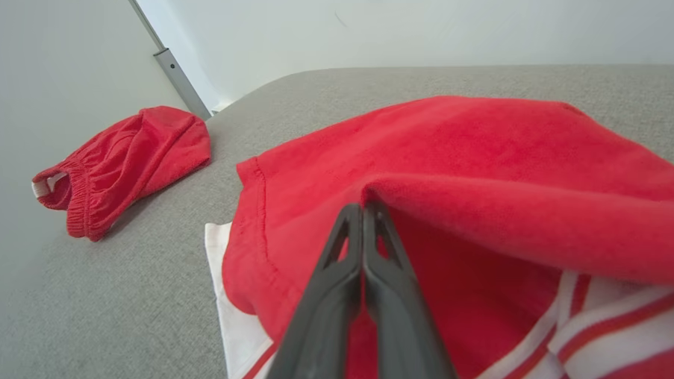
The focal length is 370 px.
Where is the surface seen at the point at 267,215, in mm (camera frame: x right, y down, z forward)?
(-43, 16, 235)

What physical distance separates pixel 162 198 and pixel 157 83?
74.5cm

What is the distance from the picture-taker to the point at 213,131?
0.419m

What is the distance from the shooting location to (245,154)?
1.107 ft

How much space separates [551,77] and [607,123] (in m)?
0.091

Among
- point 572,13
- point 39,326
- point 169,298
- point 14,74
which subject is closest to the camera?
point 169,298

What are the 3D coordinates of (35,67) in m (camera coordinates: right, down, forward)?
(-0.616, -0.250, 0.779)

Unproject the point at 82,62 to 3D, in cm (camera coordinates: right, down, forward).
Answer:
(-55.8, -28.0, 83.6)

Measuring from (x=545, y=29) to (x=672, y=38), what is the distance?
0.130 metres

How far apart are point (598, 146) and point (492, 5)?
36.9 cm

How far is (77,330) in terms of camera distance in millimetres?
263

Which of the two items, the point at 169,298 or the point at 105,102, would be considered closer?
the point at 169,298

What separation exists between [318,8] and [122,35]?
0.524 meters

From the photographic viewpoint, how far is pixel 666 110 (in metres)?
0.193

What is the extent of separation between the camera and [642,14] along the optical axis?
33.8 centimetres

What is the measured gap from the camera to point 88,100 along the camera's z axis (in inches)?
33.89

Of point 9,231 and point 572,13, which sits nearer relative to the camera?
point 572,13

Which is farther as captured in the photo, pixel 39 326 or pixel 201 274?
pixel 39 326

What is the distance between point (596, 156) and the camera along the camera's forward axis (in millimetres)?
149

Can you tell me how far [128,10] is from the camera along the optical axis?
873 millimetres

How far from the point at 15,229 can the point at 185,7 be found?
0.613m

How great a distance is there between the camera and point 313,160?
26.1cm

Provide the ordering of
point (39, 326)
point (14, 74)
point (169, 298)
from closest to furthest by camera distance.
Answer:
point (169, 298) < point (39, 326) < point (14, 74)
